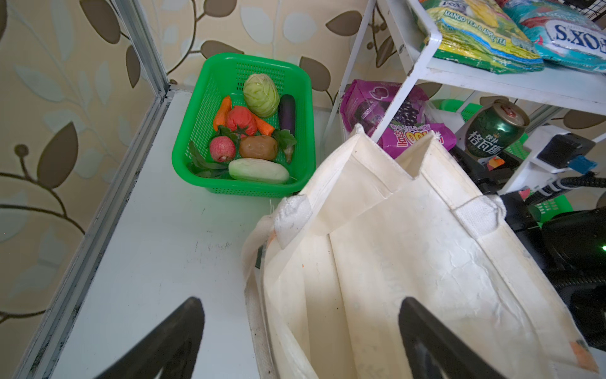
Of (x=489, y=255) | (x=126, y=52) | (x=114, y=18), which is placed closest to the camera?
(x=489, y=255)

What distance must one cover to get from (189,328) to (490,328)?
30.8cm

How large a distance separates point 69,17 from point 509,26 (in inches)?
24.84

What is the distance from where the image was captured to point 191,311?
86 mm

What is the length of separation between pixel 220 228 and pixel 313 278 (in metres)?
0.208

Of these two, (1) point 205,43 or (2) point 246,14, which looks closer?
(2) point 246,14

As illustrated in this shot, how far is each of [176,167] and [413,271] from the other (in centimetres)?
40.8

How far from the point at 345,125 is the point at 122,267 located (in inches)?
18.07

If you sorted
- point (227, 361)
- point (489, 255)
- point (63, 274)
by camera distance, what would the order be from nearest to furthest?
1. point (489, 255)
2. point (227, 361)
3. point (63, 274)

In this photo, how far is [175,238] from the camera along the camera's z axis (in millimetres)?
404

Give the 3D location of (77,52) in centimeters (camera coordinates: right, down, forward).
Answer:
(-39.3, -22.4, 36.9)

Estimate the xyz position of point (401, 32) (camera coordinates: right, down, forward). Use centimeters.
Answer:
(10.8, -16.1, 23.0)

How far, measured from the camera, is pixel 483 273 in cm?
23.2

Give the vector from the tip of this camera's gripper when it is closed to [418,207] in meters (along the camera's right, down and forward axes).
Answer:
(0.144, -0.030, 0.165)

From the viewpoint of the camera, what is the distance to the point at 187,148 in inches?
15.77

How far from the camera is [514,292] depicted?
0.215 metres

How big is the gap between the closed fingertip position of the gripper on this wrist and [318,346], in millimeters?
335

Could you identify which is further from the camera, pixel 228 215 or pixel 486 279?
pixel 228 215

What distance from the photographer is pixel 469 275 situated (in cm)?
24.2

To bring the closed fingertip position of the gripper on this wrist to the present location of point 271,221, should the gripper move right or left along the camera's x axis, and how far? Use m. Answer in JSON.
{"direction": "left", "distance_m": 0.023}

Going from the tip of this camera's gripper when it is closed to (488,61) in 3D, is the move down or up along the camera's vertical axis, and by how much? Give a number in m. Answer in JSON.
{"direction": "up", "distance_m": 0.169}

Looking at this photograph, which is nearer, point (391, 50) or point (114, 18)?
point (114, 18)

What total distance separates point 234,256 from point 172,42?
517 mm

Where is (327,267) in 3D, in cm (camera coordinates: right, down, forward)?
(5.1, 14.8, 42.8)

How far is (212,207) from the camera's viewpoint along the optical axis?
44.5 cm

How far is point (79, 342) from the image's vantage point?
0.312m

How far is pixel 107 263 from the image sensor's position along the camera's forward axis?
365mm
